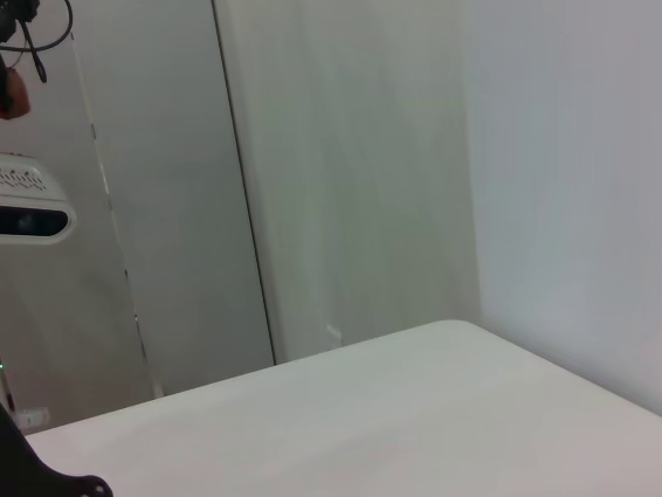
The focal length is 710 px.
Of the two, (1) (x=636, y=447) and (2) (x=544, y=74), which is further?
(2) (x=544, y=74)

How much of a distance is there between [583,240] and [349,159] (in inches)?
31.57

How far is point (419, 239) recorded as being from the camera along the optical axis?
3.811 ft

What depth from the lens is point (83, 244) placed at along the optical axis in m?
2.007

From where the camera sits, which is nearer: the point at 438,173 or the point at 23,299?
the point at 438,173

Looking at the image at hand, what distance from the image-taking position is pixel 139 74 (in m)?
1.946

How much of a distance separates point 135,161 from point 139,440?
4.932 feet

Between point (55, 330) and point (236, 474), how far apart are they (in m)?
1.659

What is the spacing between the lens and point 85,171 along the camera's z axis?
1.963 meters

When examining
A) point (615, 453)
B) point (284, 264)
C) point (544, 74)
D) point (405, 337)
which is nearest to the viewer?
point (615, 453)

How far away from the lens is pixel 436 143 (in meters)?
1.047

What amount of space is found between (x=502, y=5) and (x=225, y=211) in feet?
5.104

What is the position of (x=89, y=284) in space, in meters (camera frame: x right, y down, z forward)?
(-0.692, 0.104, 2.036)

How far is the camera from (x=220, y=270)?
2148mm

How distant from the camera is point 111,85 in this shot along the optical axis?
1.931 metres

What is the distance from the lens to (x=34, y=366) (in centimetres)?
202.9

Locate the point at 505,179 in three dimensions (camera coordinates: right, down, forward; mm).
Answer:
(167, -66, 678)

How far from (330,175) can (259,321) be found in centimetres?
87.2

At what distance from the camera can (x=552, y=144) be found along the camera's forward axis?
23.86 inches

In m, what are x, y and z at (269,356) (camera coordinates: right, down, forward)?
(-0.196, 0.343, 2.259)

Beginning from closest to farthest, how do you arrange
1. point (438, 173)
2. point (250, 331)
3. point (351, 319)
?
point (438, 173) < point (351, 319) < point (250, 331)

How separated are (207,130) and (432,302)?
1.100 m

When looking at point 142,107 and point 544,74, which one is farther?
point 142,107
